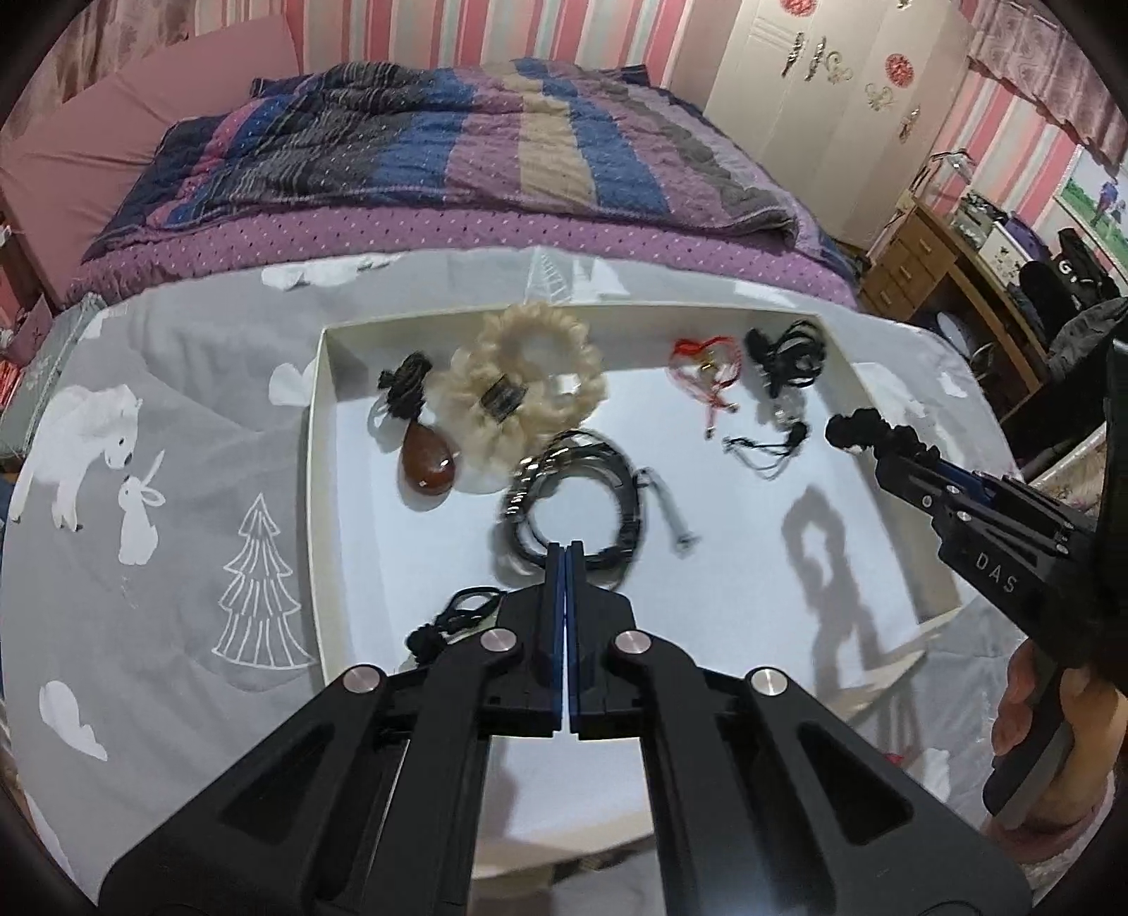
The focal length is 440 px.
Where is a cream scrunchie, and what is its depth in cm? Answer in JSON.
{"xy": [491, 447], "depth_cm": 19.5}
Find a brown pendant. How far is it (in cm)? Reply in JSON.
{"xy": [424, 456], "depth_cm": 18.7}
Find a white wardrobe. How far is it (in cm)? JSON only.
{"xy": [832, 125], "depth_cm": 153.1}
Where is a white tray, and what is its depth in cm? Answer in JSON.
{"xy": [797, 577], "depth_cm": 20.2}
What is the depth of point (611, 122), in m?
1.115
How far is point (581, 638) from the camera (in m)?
0.076
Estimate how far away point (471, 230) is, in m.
0.759
